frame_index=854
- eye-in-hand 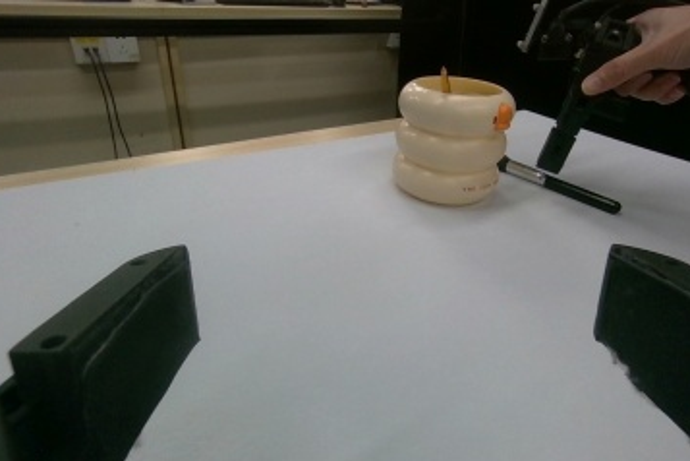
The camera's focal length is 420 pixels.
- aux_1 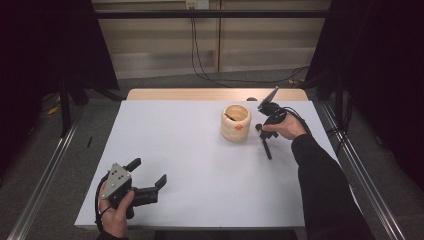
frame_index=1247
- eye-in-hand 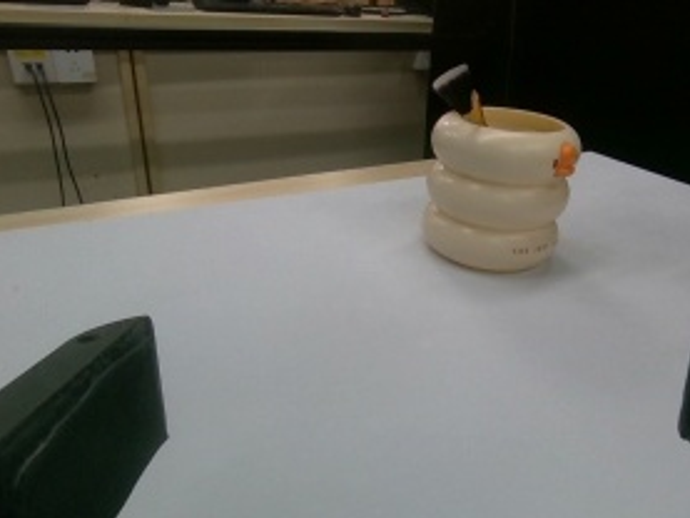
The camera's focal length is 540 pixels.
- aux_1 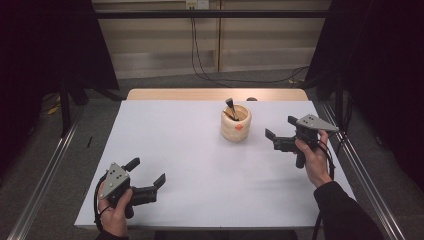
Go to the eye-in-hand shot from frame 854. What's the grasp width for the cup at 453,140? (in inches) About 3.7 in across.
